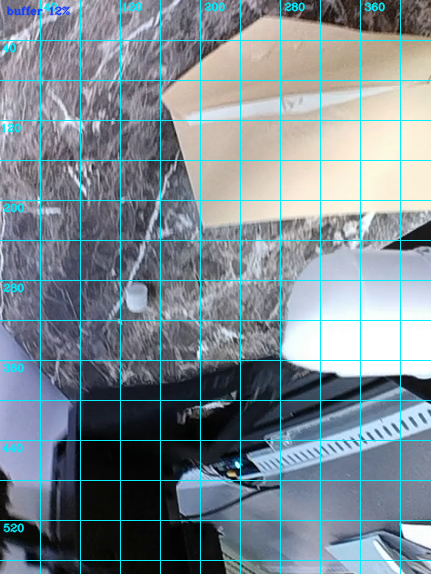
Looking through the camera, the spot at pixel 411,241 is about 7 cm away.
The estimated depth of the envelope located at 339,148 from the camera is 24 cm.
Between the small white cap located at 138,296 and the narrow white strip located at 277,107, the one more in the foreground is the narrow white strip.
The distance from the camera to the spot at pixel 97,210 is 37 cm.
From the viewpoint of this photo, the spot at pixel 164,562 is 11 cm away.
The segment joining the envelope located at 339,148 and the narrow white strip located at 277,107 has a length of 5 cm.
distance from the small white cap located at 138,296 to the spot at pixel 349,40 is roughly 31 cm
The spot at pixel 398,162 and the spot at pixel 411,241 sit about 19 cm from each other.
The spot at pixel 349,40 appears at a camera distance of 20 cm.
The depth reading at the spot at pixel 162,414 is 12 cm.
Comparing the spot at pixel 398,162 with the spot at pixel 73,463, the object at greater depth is the spot at pixel 398,162.
